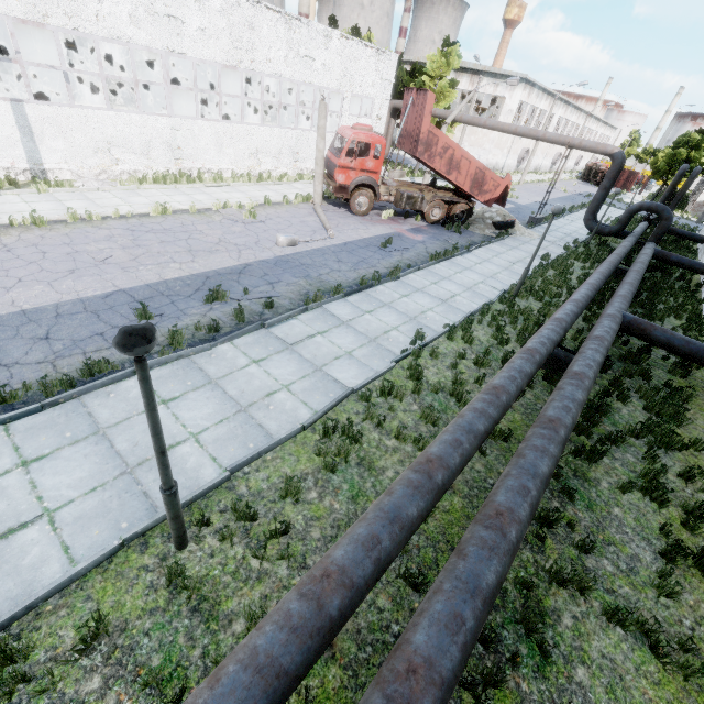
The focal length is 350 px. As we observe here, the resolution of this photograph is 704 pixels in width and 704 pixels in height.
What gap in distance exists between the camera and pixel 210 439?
5.99 meters

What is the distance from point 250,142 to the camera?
810 inches

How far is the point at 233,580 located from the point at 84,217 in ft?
44.5

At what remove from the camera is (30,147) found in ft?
45.9

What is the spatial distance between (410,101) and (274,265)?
473 inches

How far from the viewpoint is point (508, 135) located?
143ft

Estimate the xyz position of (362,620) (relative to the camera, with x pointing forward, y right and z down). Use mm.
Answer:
(4293, 127, 3280)

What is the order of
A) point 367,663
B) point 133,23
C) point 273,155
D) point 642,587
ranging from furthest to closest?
point 273,155 → point 133,23 → point 642,587 → point 367,663

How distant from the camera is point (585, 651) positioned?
14.6 ft

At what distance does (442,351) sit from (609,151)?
801 inches

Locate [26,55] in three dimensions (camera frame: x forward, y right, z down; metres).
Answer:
(18.66, -17.23, -15.71)

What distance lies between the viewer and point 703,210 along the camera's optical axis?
46.3 m

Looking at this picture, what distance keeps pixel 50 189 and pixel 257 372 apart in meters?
13.3

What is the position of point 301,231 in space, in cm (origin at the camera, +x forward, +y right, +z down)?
(1523, -217, -521)

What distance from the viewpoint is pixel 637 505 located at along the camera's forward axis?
254 inches

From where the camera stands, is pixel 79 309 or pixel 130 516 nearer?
pixel 130 516

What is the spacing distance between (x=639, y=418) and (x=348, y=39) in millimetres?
26020

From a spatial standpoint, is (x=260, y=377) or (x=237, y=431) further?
(x=260, y=377)

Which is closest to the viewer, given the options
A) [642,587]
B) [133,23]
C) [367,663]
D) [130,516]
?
[367,663]

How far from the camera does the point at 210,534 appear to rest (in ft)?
15.7

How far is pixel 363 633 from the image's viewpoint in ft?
13.8

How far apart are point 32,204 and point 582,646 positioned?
18785 millimetres

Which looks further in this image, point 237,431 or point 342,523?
point 237,431
